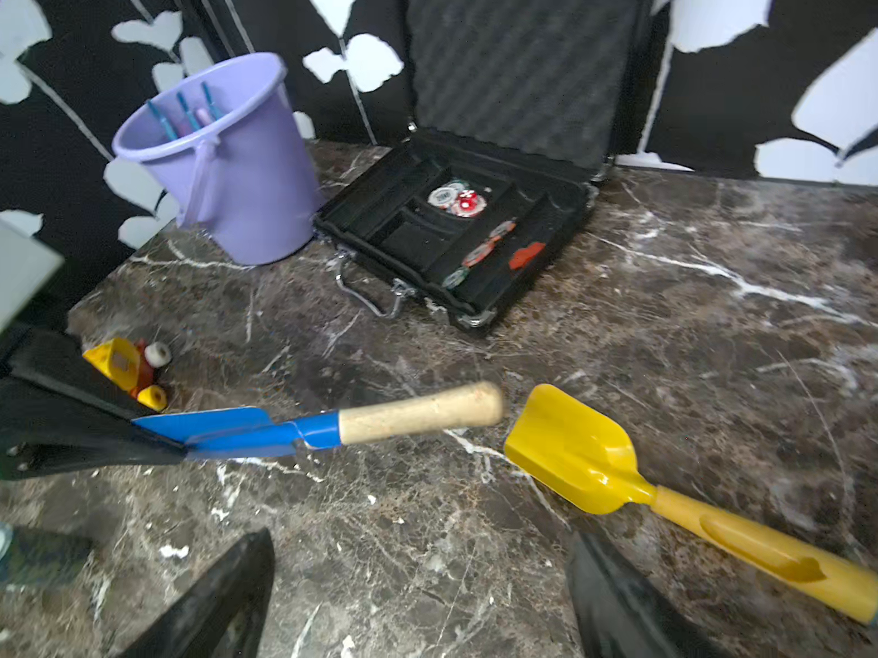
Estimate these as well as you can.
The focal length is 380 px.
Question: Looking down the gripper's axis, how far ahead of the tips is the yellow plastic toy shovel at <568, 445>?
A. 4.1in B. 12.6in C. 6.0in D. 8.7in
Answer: C

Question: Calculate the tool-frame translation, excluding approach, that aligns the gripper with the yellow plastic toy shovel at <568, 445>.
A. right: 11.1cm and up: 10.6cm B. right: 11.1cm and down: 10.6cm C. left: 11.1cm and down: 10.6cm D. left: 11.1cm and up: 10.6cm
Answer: B

